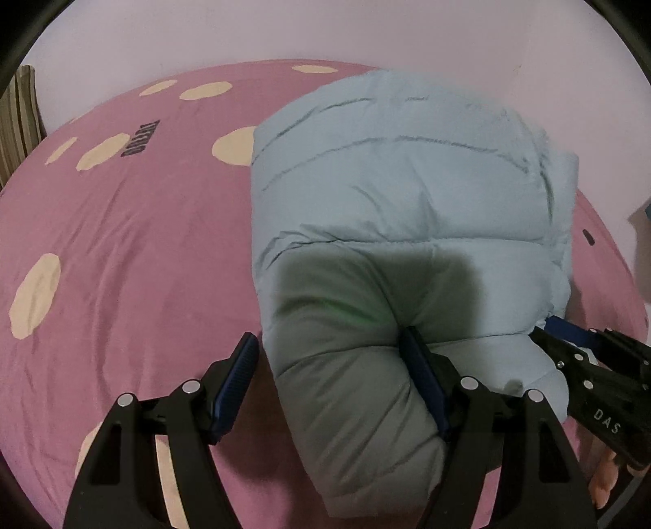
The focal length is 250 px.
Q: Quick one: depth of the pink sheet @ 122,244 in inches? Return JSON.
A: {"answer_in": 5.5}
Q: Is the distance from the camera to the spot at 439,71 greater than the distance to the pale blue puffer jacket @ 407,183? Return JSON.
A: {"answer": true}
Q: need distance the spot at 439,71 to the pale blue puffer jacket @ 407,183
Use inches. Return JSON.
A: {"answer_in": 32.4}
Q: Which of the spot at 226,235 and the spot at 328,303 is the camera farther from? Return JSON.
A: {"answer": "spot at 226,235"}
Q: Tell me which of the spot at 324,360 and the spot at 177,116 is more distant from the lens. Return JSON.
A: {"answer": "spot at 177,116"}
